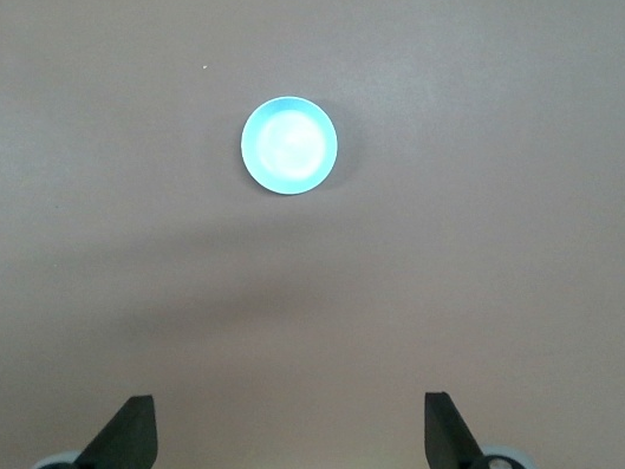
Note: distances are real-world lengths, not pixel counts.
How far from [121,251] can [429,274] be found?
1.409 ft

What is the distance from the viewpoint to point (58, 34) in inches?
22.92

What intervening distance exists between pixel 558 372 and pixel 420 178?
0.36 m

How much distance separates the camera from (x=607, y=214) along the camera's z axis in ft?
2.04

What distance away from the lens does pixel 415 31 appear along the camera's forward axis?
0.58m

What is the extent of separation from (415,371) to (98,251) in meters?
0.48

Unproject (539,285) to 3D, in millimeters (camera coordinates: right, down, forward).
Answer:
(322, 72, 640)

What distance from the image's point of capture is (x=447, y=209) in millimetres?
621

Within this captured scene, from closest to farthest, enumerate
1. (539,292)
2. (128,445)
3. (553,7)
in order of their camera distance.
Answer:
(128,445)
(553,7)
(539,292)

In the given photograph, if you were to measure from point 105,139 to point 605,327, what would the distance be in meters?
0.75

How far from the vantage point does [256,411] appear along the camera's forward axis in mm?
677

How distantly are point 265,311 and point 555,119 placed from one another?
1.550 feet

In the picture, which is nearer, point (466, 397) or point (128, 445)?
point (128, 445)

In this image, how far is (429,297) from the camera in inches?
25.35

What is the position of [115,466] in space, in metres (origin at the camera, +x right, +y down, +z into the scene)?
(-0.052, 0.061, 0.121)

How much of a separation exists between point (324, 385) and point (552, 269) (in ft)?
1.20

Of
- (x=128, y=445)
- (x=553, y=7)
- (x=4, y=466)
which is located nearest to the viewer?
(x=128, y=445)

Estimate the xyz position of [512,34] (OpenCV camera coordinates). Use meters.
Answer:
(0.257, -0.257, 0.580)

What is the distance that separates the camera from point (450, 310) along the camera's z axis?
0.65m

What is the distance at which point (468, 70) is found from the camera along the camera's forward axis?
588 millimetres

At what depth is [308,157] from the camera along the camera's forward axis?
23.90 inches

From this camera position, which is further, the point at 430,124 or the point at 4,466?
the point at 4,466

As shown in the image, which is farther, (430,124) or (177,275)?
(177,275)
